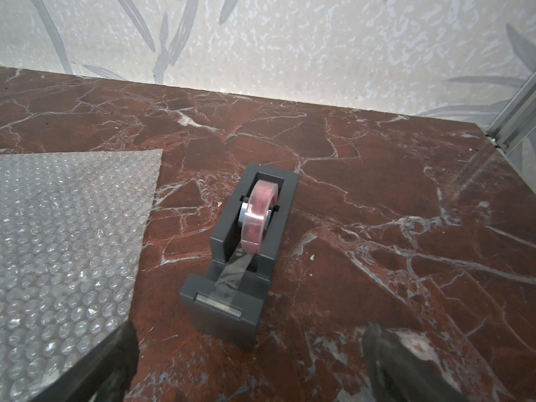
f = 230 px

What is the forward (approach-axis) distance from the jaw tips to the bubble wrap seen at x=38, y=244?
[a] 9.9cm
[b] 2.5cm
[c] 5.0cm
[a] 9.9cm
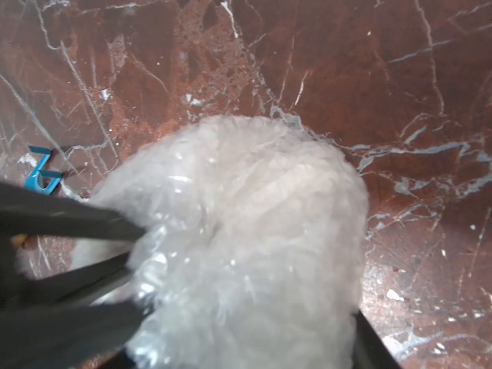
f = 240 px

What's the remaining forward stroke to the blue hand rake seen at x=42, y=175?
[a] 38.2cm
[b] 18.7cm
[b] 18.7cm
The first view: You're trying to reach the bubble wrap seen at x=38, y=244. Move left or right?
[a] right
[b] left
[b] left
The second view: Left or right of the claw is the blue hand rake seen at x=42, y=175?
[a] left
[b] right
[a] left
